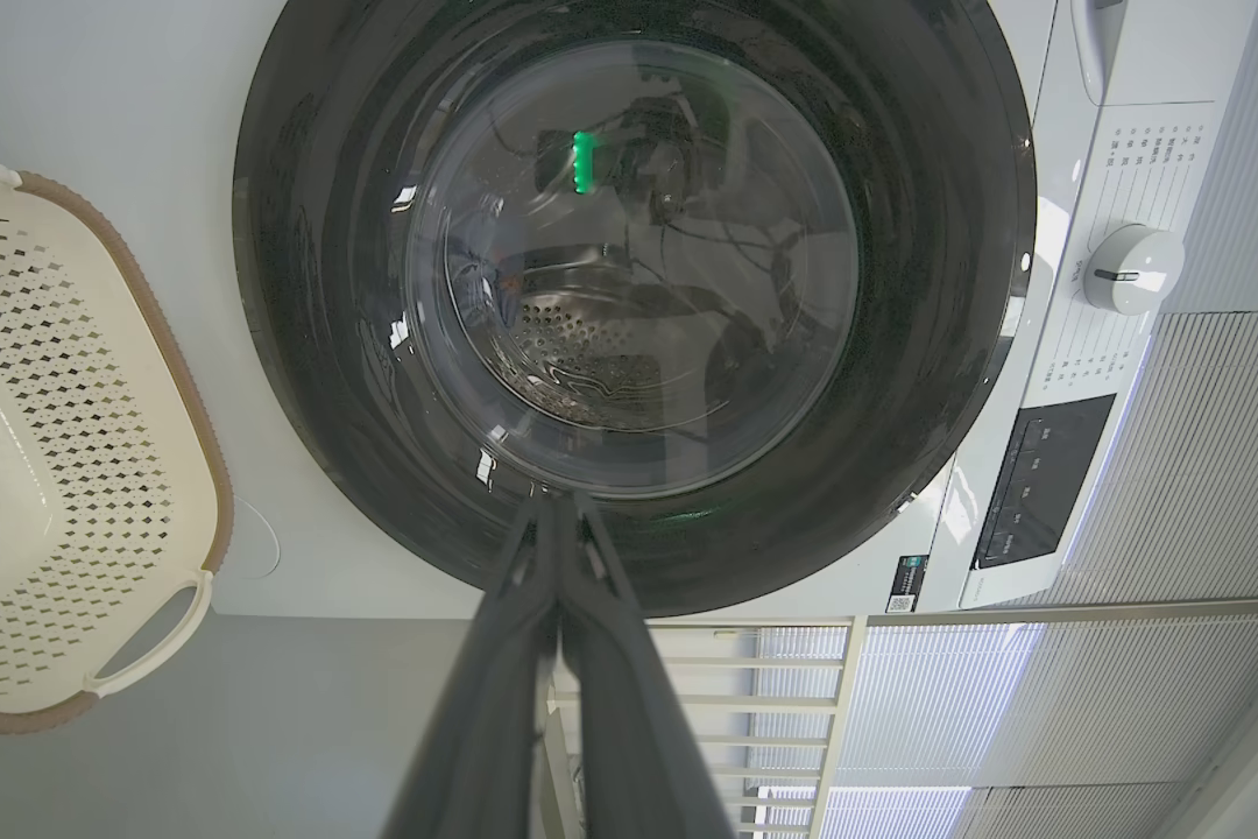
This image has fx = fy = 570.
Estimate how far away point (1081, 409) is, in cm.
36.1
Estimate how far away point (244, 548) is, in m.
0.504
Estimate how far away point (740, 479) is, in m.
0.390
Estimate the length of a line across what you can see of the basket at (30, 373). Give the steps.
Physical span ≈ 30.0 cm
Edges: (30, 175), (30, 730)
Span in the image = 730 − 175 = 555 px
